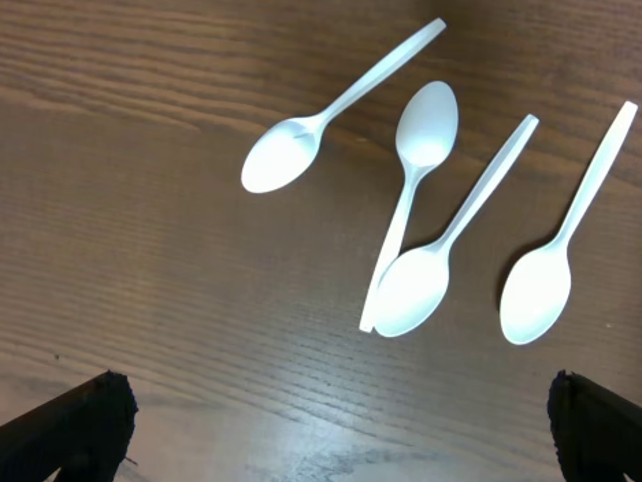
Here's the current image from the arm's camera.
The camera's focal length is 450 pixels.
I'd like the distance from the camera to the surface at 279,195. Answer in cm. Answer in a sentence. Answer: Its depth is about 30.0 centimeters.
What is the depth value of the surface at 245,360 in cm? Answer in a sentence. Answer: I'd say 29.9 centimeters.
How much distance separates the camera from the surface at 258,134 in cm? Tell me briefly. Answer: About 30.3 centimeters.
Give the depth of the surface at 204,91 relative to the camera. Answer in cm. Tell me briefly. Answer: Estimated at 30.9 centimeters.
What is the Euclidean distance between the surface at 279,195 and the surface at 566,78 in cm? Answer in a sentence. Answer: They're about 20.0 centimeters apart.
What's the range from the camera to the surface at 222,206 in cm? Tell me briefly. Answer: 30.5 centimeters or so.
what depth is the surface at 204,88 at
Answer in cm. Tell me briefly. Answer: About 30.9 centimeters from the camera.
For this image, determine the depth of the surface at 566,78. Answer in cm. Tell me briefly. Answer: Roughly 27.8 centimeters from the viewpoint.
